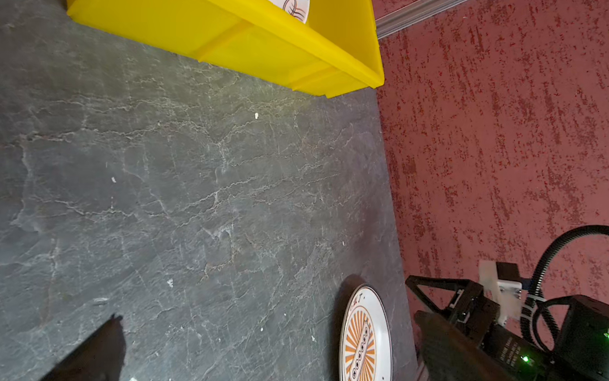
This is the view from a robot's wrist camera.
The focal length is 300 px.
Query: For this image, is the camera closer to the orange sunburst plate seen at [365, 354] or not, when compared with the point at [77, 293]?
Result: No.
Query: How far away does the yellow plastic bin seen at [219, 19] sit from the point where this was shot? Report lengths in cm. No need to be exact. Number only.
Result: 19
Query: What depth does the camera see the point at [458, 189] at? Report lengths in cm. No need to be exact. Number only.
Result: 71
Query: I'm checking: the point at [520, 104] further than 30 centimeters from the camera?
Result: Yes.
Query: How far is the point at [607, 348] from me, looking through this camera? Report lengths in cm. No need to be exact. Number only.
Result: 33
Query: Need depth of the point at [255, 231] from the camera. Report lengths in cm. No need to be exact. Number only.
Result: 30
